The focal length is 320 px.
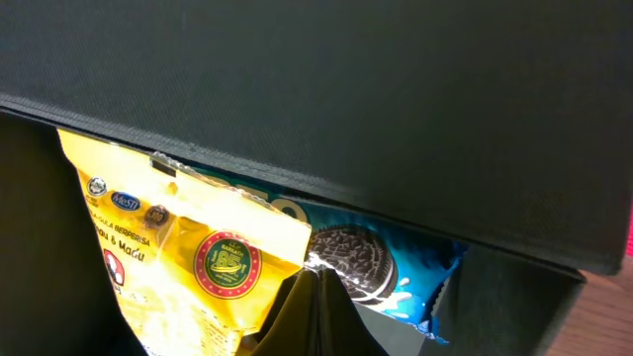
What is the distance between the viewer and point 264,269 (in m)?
0.13

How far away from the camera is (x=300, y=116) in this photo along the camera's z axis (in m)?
0.08

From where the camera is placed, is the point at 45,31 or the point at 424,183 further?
the point at 45,31

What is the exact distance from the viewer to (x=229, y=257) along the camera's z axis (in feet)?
0.43

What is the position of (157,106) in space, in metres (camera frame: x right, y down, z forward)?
(-0.044, -0.020, 0.090)

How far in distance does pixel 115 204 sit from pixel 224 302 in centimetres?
6.6

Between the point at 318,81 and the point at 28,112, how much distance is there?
91mm

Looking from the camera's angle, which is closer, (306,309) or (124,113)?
(306,309)

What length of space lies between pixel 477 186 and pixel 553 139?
0.02m

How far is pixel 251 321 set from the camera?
13.0 centimetres

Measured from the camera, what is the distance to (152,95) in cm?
9.0

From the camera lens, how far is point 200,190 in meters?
0.12

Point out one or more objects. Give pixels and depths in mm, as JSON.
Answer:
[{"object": "blue cookie packet", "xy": [376, 267], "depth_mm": 119}, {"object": "yellow packet", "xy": [188, 258], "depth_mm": 133}]

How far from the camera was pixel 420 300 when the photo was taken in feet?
0.38

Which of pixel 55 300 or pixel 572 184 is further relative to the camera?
pixel 55 300

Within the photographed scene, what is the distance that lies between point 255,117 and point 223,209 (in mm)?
54

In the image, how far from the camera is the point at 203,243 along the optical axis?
13.2cm

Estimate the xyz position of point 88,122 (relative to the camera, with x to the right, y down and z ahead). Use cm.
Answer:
(-6.6, -1.6, 9.3)
